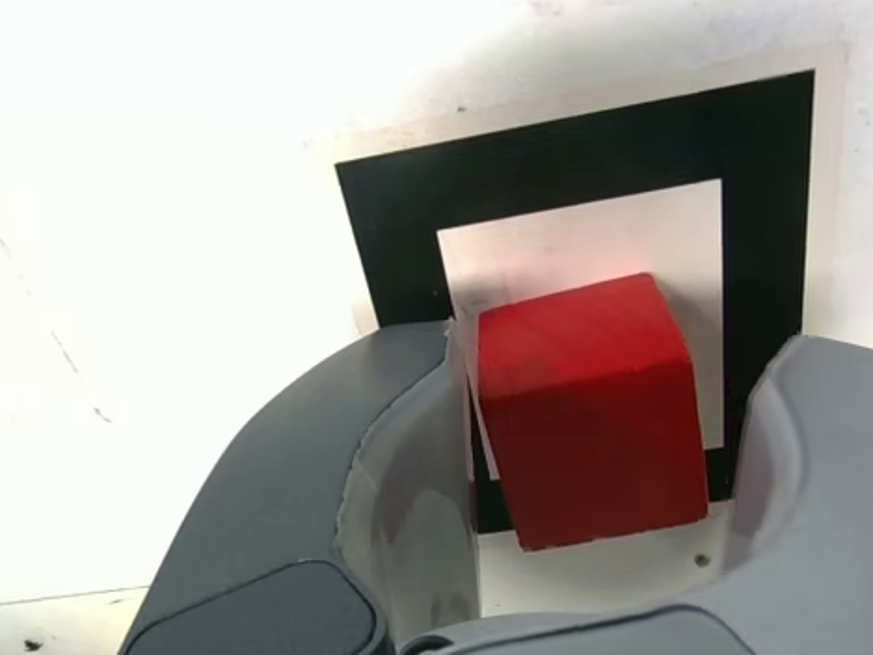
The red cube is approximately 3.9 cm in width.
The camera depth at the red cube is 13.6 cm.
